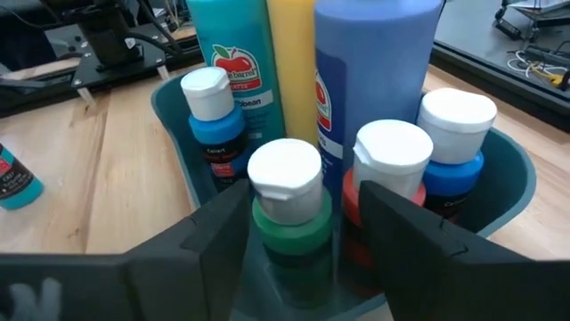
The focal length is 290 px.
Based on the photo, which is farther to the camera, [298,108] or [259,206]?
[298,108]

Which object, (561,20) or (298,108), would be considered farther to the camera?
(561,20)

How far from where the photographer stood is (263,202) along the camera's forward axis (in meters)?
0.105

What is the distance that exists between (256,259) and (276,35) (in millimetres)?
136

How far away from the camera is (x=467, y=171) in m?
0.113

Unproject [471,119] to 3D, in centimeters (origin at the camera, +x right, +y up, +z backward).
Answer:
(6.9, 1.5, -10.5)

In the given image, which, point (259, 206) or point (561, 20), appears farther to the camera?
point (561, 20)

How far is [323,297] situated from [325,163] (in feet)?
0.239

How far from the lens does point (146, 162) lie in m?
0.277

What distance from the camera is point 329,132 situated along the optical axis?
143 millimetres

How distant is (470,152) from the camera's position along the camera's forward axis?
4.29 inches

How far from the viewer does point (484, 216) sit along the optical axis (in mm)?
128

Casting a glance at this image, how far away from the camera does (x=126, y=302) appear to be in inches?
1.48

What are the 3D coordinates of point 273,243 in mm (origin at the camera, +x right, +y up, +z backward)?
(-3, -32, -112)

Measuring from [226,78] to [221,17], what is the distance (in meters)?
0.032

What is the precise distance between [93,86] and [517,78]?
0.495 metres

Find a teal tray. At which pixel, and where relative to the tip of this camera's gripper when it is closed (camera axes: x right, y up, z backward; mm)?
(512,169), offset (86, 15, -11)

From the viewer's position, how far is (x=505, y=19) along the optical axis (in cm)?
227.5
